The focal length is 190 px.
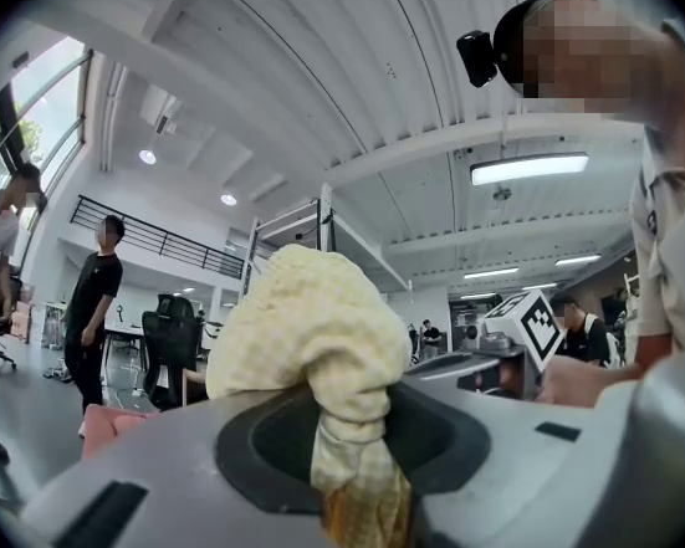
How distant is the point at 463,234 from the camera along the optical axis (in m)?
2.806

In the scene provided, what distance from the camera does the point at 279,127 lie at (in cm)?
132.5

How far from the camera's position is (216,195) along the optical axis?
619.2cm

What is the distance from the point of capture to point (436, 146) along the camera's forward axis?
1305mm

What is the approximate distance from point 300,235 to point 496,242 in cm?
380.4

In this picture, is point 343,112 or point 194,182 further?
point 194,182

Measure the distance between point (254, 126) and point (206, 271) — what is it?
613.3cm

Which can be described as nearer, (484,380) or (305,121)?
(484,380)

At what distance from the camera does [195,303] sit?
714.2 centimetres

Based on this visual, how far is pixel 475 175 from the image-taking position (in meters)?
1.314

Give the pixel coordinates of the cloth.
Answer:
(310, 333)

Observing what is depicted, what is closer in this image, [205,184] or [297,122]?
[297,122]

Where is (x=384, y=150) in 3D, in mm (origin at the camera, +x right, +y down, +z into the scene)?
(383, -1143, 1538)

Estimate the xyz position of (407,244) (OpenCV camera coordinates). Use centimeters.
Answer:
(117.9, -55.2, 329.4)

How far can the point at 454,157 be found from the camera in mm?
1524

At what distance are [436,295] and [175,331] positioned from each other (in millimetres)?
5918

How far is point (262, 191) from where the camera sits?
6626mm

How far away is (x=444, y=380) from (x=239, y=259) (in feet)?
25.614
